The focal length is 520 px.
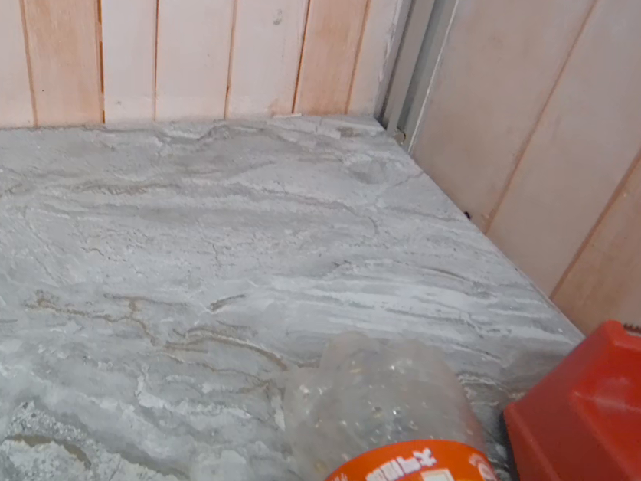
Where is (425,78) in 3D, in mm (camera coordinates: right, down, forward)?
(84, -137, 515)

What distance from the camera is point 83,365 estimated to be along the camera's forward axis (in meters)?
0.229

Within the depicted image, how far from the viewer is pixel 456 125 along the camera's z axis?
49.9 centimetres

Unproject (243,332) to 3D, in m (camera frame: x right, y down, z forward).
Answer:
(-0.042, 0.045, 0.270)

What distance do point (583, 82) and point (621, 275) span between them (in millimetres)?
115

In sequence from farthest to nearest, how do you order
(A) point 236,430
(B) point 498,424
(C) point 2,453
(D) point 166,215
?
(D) point 166,215 > (B) point 498,424 > (A) point 236,430 > (C) point 2,453

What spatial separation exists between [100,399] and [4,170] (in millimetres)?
213

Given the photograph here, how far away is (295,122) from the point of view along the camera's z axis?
471 millimetres

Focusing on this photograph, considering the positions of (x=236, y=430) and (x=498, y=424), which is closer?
(x=236, y=430)

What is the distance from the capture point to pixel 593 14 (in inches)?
15.25

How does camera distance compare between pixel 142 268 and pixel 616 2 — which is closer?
pixel 142 268

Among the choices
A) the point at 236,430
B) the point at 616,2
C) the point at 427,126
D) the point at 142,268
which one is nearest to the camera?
the point at 236,430

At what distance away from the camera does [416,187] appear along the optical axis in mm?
418

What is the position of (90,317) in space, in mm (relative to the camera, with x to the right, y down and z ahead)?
(-121, 39, 252)

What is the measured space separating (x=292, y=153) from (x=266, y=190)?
0.188ft

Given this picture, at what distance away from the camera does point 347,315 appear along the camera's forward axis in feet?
0.982

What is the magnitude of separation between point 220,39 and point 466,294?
0.286 metres

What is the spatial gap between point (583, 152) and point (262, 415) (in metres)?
0.278

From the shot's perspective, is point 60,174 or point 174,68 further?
point 174,68

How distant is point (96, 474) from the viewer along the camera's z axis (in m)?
0.194

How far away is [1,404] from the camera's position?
20.2 cm

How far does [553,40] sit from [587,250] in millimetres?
133

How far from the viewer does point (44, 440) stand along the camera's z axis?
197 millimetres
